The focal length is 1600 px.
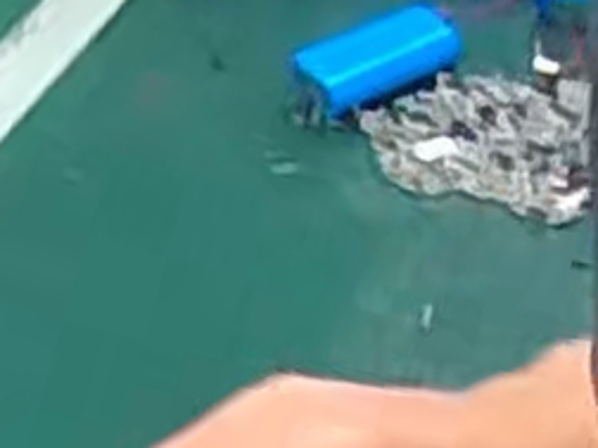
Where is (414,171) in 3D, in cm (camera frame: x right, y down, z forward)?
(4.5, -2.0, 62.5)

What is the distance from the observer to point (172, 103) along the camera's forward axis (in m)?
0.665

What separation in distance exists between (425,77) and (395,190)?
6.4 cm

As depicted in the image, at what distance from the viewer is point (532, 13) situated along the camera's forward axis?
0.683 metres

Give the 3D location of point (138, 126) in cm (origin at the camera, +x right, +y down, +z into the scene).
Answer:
(-6.3, -3.9, 65.0)

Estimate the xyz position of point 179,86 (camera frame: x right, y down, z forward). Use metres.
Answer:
(-0.049, -0.057, 0.673)

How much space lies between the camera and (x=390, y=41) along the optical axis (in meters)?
0.670

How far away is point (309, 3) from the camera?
72.7 cm

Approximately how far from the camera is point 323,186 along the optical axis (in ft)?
2.085

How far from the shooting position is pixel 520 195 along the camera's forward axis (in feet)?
2.017

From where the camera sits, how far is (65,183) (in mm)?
634

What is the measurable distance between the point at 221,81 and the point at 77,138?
6.9 centimetres

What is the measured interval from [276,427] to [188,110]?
35.3 centimetres

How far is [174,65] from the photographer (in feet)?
2.255

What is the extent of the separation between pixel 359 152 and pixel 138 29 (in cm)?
12.7

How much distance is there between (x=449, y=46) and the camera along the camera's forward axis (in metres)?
0.673
